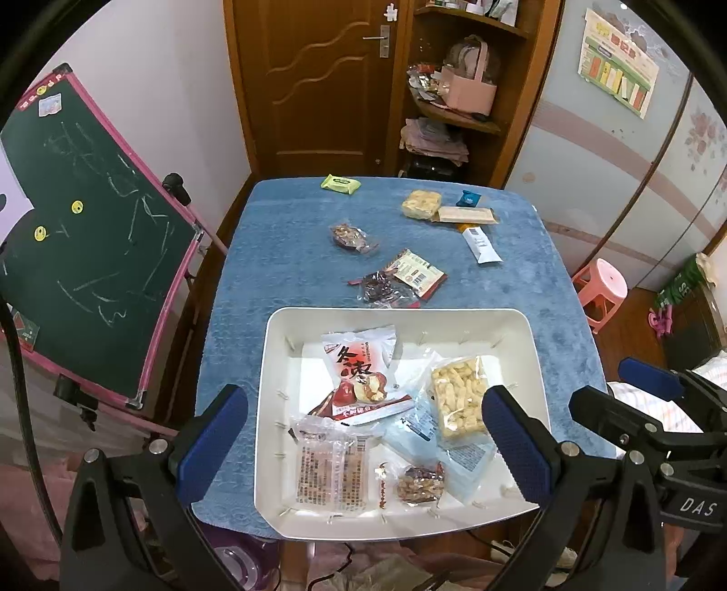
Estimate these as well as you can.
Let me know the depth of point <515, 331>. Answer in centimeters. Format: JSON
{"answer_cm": 33.4}
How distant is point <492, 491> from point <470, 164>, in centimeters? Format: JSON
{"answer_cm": 123.0}
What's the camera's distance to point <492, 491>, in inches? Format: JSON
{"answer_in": 11.0}
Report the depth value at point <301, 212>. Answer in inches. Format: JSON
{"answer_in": 20.2}
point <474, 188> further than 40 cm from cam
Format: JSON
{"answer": true}
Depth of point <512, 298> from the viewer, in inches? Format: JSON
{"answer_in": 17.0}
